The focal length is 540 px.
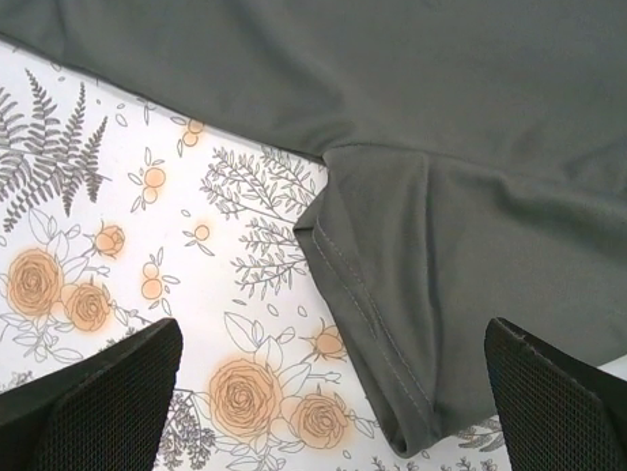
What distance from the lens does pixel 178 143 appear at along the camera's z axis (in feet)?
0.969

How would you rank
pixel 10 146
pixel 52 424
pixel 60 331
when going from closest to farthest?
pixel 52 424
pixel 60 331
pixel 10 146

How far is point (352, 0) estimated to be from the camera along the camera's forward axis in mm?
273

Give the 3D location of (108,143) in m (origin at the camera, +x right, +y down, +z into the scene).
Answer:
(-0.116, -0.052, 0.309)

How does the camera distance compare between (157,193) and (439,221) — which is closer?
(439,221)

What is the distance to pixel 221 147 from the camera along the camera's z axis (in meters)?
0.287

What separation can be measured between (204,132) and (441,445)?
7.79 inches

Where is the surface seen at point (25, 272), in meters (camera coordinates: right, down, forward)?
(-0.169, 0.022, 0.318)

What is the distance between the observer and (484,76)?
0.249m

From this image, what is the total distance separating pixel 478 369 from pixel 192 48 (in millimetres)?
223

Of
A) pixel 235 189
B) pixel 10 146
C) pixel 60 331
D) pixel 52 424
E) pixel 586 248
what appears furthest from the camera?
pixel 10 146

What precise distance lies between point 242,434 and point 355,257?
107 millimetres

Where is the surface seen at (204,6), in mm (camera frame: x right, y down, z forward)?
(-59, -125, 299)

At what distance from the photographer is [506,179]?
0.786 ft

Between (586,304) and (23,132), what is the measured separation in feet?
1.061

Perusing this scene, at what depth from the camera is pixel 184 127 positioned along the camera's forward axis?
296 mm

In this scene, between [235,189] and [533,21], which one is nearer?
[533,21]

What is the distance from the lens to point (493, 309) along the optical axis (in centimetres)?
23.6

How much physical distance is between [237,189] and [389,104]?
8.9 cm

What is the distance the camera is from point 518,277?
23.4 cm

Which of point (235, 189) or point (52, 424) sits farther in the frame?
point (235, 189)

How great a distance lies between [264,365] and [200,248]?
7.0 cm

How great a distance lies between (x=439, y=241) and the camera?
246mm
